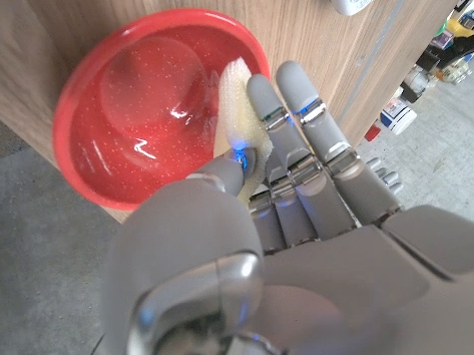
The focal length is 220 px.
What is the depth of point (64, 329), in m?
0.74
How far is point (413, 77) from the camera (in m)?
1.15
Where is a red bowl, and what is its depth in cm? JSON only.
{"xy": [135, 117], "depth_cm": 19.6}
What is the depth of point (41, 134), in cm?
16.1
